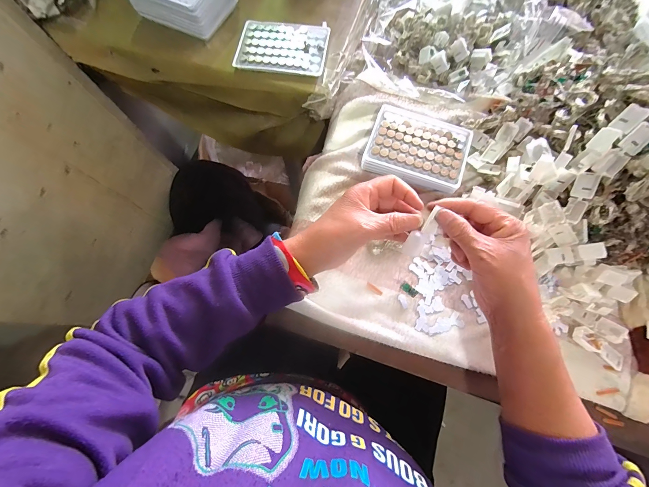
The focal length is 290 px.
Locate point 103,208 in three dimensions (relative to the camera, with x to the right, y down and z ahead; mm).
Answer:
(-480, -75, 622)

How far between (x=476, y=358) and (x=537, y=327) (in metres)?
0.105

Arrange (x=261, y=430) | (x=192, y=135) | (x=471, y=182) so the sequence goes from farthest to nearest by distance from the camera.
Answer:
(x=192, y=135), (x=471, y=182), (x=261, y=430)

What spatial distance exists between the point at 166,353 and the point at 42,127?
1.595 ft

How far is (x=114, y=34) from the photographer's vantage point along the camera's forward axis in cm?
44.5

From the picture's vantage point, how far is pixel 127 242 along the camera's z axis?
71.2 centimetres

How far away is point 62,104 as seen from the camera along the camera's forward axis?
49.2 cm

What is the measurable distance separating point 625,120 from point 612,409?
1.015 ft

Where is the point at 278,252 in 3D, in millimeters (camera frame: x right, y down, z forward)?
(-43, 9, 270)

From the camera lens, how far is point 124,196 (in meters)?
0.662

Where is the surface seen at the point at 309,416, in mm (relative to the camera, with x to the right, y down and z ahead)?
(-14, 160, 266)

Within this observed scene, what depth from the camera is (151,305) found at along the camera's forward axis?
264 mm

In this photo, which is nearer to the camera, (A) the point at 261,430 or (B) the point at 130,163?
(A) the point at 261,430

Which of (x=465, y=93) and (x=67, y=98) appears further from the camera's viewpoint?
(x=67, y=98)

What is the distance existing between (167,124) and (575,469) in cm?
125.0

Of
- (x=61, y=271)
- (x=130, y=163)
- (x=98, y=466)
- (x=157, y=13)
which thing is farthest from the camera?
(x=130, y=163)

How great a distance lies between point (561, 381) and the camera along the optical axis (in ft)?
0.777

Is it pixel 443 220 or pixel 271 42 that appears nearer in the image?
pixel 443 220

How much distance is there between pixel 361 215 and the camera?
271mm

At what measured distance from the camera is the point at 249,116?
1.626 ft

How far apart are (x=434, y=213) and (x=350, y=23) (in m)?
0.362

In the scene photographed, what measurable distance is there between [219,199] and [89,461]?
725mm

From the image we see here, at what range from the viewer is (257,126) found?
0.510 metres
